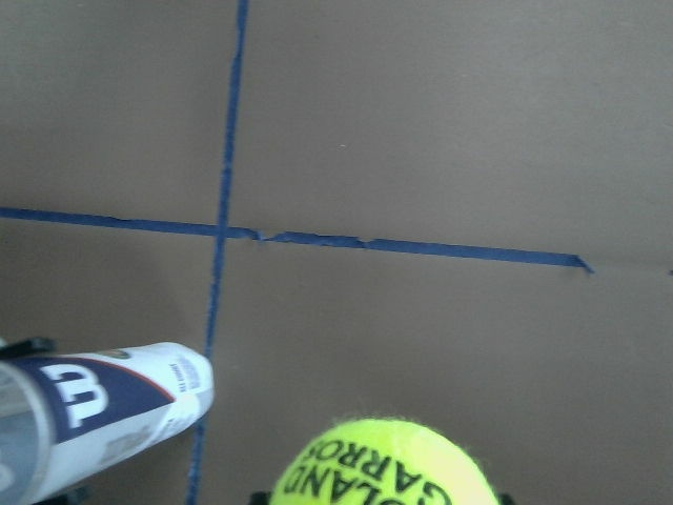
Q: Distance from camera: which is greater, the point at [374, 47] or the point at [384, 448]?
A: point at [374, 47]
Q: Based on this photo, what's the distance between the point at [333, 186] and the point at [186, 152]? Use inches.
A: 5.7
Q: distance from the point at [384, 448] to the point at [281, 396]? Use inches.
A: 11.7
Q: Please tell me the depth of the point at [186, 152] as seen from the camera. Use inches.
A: 17.9
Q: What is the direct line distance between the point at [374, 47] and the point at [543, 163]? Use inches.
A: 7.1
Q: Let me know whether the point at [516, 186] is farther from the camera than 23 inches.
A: no
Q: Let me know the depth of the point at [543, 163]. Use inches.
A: 16.1
